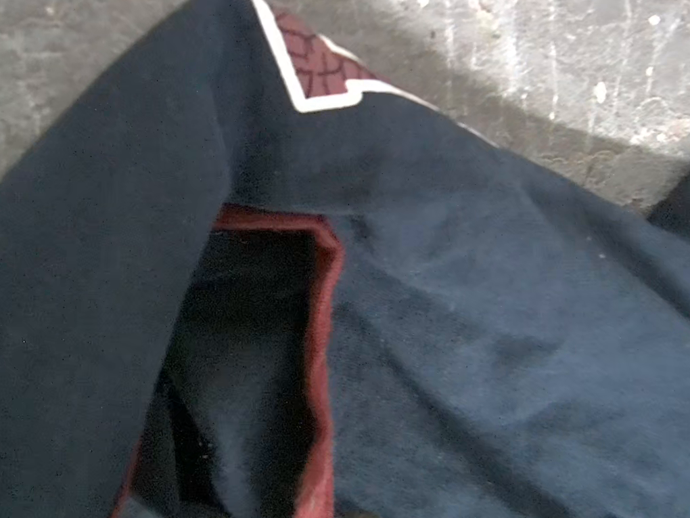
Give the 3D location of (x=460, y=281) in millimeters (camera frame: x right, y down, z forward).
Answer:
(29, 6, 123)

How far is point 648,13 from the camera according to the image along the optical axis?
6.30 inches

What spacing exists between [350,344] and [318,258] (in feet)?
0.08

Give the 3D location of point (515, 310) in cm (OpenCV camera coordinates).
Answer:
(4.6, 1.4, 13.0)

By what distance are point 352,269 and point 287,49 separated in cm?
5.0

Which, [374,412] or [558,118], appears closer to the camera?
[374,412]

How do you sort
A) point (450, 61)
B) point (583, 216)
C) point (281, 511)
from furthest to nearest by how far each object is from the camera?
point (583, 216) > point (450, 61) > point (281, 511)

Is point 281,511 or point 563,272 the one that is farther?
point 563,272

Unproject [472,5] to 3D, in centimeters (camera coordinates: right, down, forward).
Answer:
(3.3, -6.2, 13.0)

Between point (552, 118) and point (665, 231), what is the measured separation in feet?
0.24

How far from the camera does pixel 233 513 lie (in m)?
0.10

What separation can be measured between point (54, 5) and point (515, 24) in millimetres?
117

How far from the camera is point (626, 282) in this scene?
0.491 ft

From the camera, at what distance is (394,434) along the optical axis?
122 millimetres

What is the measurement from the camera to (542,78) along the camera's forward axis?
147 millimetres

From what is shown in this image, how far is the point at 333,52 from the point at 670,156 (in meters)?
0.14

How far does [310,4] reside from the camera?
0.363 feet

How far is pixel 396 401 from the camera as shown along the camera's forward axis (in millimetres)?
122

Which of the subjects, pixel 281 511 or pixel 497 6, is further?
pixel 497 6

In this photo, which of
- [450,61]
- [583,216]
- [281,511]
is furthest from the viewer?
[583,216]

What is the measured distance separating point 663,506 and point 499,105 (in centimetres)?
13.3

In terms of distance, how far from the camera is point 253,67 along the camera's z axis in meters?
0.10

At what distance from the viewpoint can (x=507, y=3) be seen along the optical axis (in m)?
0.14
